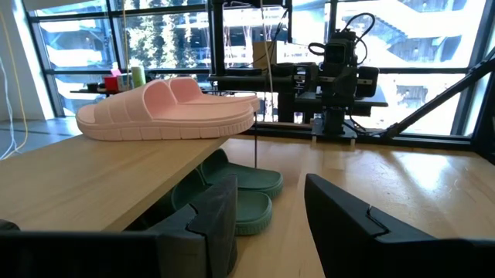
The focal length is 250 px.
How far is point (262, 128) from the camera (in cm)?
80.6
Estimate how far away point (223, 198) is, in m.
0.08
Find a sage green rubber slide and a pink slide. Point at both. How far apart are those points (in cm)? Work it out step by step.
Sage green rubber slide: at (261, 181), depth ≈ 45.1 cm
Pink slide: at (141, 114), depth ≈ 29.0 cm
Difference in the image plane ≈ 17.9 cm
Depth difference = 45.1 - 29.0 = 16.1 cm
Straight-line distance = √(difference in the image plane² + depth difference²) = √(17.9² + 16.1²) = 24.1 cm
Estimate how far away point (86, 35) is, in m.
3.19
